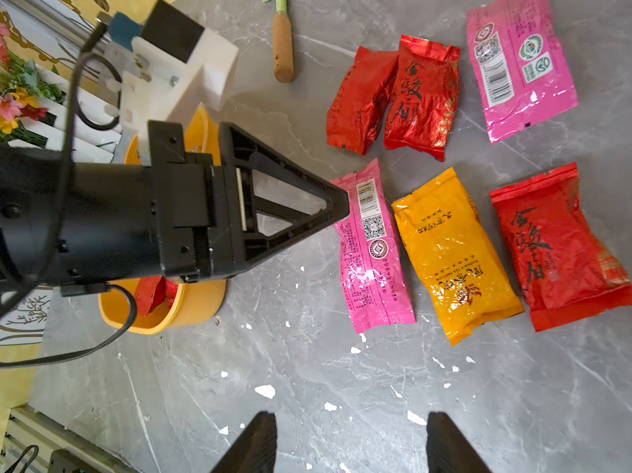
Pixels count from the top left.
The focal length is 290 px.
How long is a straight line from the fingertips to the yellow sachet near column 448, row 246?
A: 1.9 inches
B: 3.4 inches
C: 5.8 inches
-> C: 5.8 inches
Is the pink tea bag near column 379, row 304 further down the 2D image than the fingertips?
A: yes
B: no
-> B: no
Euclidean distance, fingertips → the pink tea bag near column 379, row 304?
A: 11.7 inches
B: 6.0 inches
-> B: 6.0 inches
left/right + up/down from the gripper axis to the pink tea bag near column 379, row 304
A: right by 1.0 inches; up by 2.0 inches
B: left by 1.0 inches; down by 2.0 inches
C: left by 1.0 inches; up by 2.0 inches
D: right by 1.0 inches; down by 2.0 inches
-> D: right by 1.0 inches; down by 2.0 inches
